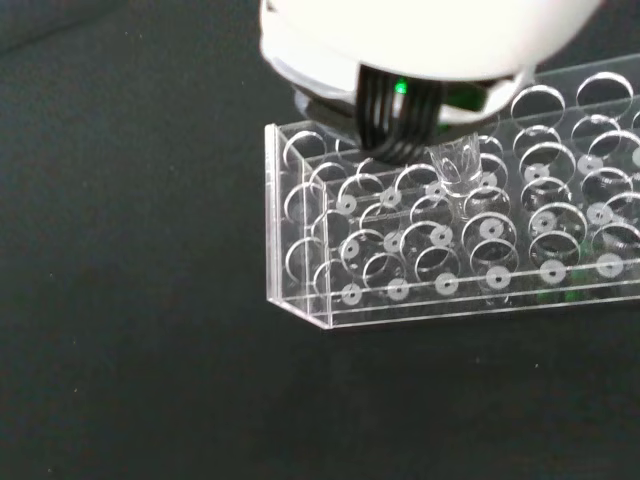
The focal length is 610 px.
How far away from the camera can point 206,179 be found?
14.08 inches

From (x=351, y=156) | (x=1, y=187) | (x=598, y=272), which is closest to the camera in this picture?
(x=598, y=272)

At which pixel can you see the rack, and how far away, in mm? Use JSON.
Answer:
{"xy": [439, 241], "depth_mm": 300}

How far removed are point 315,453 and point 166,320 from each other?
0.111 metres

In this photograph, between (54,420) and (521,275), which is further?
(54,420)

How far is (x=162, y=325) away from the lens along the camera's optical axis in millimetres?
341

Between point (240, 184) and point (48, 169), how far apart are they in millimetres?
139

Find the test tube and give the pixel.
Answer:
(461,168)

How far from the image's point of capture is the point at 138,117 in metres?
0.386

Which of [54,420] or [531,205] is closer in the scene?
[531,205]

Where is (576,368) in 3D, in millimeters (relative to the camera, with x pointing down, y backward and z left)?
(56, -270, -111)

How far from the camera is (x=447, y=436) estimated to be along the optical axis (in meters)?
0.279

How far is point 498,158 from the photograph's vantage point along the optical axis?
0.303 m

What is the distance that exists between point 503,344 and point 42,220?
0.940 feet

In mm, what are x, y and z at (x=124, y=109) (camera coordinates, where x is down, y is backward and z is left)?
(-84, -391, 126)

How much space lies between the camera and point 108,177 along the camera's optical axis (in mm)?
381

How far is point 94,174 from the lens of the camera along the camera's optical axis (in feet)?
1.263

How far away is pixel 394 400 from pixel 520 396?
5.7 cm

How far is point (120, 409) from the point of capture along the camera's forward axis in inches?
13.18
